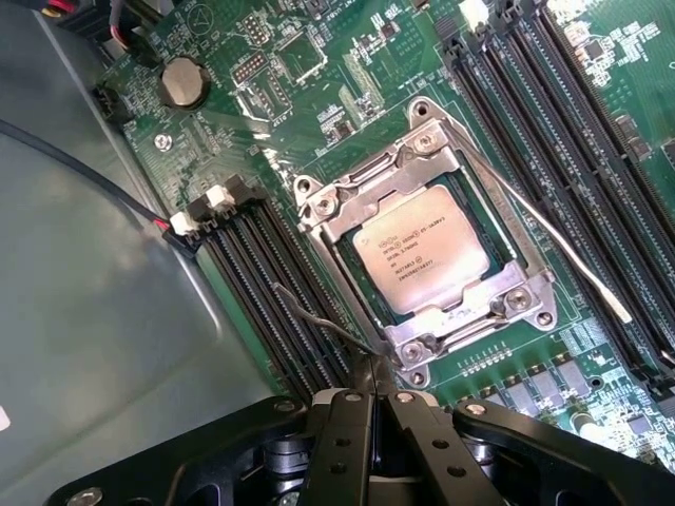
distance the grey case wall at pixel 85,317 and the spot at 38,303 0.015 meters
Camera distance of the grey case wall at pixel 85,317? 0.130 meters
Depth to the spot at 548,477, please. 0.084 meters
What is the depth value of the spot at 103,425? 0.118 meters
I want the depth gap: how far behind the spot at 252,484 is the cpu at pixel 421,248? 0.065 meters
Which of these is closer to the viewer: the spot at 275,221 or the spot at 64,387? The spot at 64,387
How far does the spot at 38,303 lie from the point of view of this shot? 0.118 meters
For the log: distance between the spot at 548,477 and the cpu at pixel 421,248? 0.091 meters
